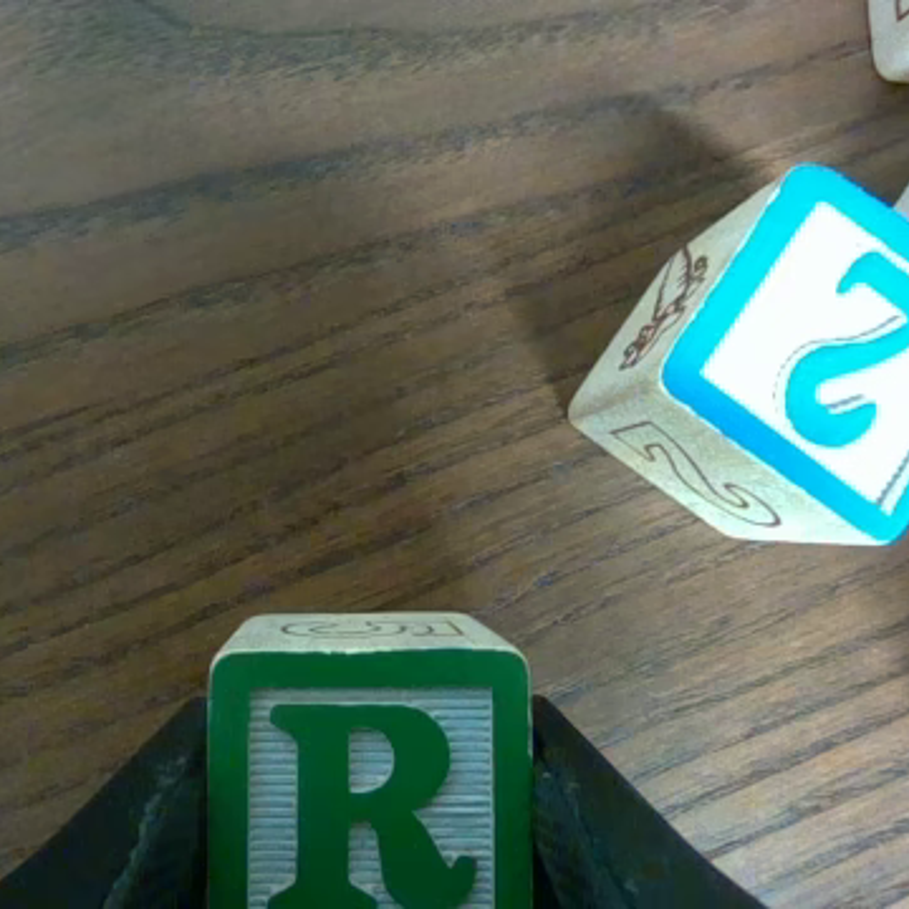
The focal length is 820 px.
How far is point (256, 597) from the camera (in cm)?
10.7
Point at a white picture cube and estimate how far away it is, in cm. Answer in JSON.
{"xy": [791, 382], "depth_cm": 8.1}
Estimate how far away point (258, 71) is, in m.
0.113
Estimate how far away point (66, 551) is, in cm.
10.6
